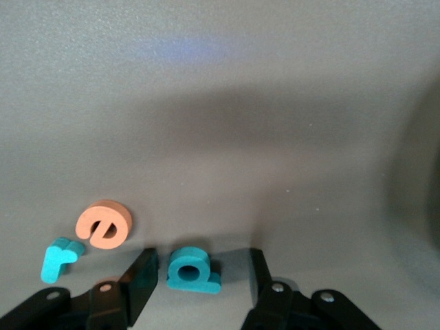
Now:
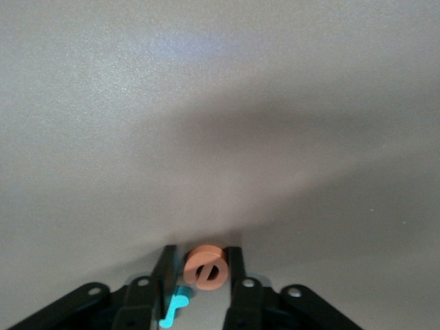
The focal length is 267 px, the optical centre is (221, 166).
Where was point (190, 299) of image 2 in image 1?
[82, 256]
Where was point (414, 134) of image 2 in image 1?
[344, 118]
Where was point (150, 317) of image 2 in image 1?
on the gripper
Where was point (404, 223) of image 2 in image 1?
[318, 209]
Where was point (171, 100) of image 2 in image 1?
[80, 22]
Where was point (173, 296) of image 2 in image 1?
[60, 250]
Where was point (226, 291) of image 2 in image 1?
[124, 253]
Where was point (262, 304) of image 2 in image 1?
on the gripper
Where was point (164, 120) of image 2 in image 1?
[70, 45]
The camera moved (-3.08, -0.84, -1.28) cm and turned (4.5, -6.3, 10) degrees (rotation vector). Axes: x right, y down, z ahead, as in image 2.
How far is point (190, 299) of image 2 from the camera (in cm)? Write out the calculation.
Match in image 1: (82, 256)
Lens distortion: small
Corrected for the turn = (82, 256) rotated by (-4.5, 6.3, -10) degrees = (132, 295)
Disparity in x = 132 − 190 = -58 px
Pixels from centre = 132 − 221 = -89 px
Depth = (focal length × move right − pixels from centre × move ahead) / disparity = (267 × (-3.08) − (-89) × (-1.28)) / (-58) = (-822.36 − 113.92) / (-58) = -936.28 / (-58) = 16.1 cm
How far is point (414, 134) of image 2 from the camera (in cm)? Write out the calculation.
Match in image 1: (344, 118)
Lens distortion: small
Corrected for the turn = (344, 118) rotated by (-4.5, 6.3, -10) degrees = (370, 113)
Disparity in x = 370 − 414 = -44 px
Pixels from centre = 370 − 221 = 149 px
Depth = (focal length × move right − pixels from centre × move ahead) / disparity = (267 × (-3.08) − 149 × (-1.28)) / (-44) = (-822.36 − (-190.72)) / (-44) = -631.64 / (-44) = 14.4 cm
